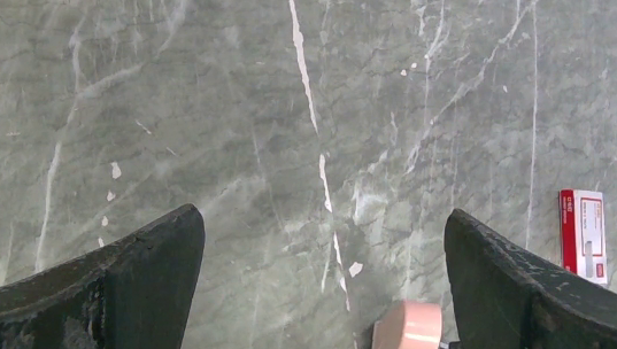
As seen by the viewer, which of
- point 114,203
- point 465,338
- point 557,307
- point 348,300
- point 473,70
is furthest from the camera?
point 473,70

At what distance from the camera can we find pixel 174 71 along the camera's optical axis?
231mm

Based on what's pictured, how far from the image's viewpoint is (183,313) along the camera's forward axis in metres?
0.14

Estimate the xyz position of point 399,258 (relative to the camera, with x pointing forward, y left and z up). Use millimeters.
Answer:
(280, -52, -48)

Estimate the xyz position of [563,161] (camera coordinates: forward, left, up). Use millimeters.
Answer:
(366, -196, 10)

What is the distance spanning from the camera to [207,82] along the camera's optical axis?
238 mm

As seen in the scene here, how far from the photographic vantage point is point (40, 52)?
20.6 centimetres

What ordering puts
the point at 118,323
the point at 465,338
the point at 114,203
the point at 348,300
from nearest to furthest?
1. the point at 118,323
2. the point at 465,338
3. the point at 114,203
4. the point at 348,300

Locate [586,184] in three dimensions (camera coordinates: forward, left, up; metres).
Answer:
(0.377, -0.220, -0.008)

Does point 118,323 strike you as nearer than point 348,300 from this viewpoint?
Yes

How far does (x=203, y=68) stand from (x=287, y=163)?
0.06 metres

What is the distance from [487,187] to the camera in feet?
1.05

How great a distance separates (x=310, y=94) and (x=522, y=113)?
0.17 m

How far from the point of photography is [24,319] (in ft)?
0.23

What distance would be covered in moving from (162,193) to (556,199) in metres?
0.28

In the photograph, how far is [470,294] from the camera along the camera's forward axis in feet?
0.39

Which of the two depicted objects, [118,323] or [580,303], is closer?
[580,303]

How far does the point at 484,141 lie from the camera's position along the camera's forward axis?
32.5 cm

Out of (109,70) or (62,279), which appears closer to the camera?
(62,279)

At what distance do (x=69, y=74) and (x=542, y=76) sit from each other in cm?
32.2

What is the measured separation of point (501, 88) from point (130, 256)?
0.995 feet

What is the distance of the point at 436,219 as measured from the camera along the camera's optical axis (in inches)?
11.69
